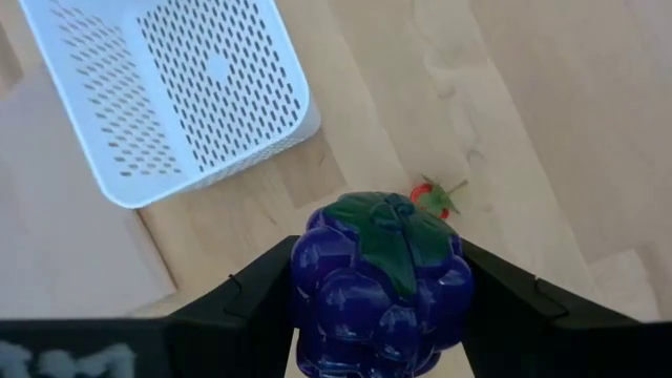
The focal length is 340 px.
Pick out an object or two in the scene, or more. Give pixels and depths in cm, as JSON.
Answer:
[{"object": "small red strawberry", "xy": [433, 196], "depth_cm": 26.0}]

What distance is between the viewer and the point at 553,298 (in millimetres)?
64

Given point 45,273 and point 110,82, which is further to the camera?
point 45,273

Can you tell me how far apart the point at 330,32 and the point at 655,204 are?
287 millimetres

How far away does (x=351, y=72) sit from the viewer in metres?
0.283

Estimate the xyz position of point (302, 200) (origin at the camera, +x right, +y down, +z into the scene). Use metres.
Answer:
(-0.030, 0.007, 0.291)

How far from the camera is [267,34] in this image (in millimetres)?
286

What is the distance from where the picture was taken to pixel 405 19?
0.275m

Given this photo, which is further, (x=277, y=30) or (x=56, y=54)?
(x=277, y=30)

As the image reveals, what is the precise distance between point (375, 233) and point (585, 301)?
0.047m

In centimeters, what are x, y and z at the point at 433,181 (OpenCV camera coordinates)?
(7.6, -0.9, 27.4)

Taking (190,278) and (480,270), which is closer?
(480,270)

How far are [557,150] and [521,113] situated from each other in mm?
40

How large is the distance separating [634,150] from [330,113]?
0.236 meters

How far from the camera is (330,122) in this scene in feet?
0.937

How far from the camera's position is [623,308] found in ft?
0.852

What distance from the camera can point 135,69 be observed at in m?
0.274

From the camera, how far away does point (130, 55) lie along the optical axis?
27.2 cm
